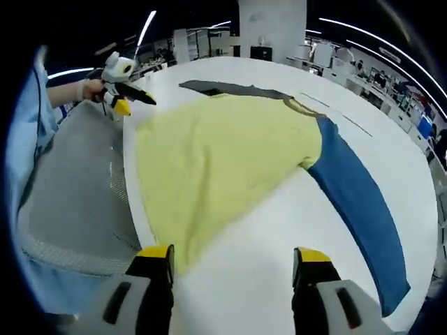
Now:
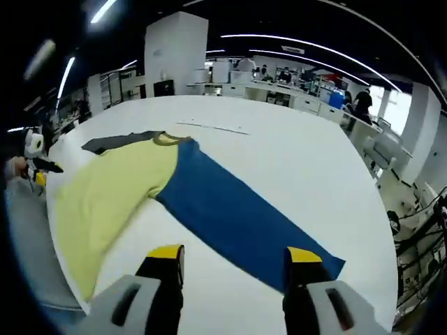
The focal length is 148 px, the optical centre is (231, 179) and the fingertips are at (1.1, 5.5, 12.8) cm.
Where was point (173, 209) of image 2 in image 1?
[328, 188]
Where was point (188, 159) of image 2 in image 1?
[332, 139]
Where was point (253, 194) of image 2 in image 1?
[383, 200]
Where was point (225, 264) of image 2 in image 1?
[364, 264]
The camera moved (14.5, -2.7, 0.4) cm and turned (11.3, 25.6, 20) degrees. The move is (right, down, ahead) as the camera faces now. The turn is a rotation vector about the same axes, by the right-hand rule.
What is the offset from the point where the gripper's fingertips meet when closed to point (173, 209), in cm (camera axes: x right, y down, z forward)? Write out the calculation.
In image 1: (328, 188)
Lens distortion: too large to triangulate
Depth by eye ≈ 21.7 cm
Right of the camera ≈ -9.2 cm
Down from the camera ≈ 4.7 cm
From the fingertips = (right, down, depth) − fingertips = (-9.2, 4.7, 21.7) − (1.1, 5.5, 12.8) = (-10.3, -0.8, 8.9) cm
Is that point where the fingertips would close? no
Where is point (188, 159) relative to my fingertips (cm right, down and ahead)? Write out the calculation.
In image 1: (332, 139)
Lens distortion: too large to triangulate
Depth by eye ≈ 31.4 cm
Right of the camera ≈ -9.6 cm
Down from the camera ≈ -4.4 cm
From the fingertips = (right, down, depth) − fingertips = (-9.6, -4.4, 31.4) − (1.1, 5.5, 12.8) = (-10.7, -9.9, 18.6) cm
Is that point where the fingertips would close? no
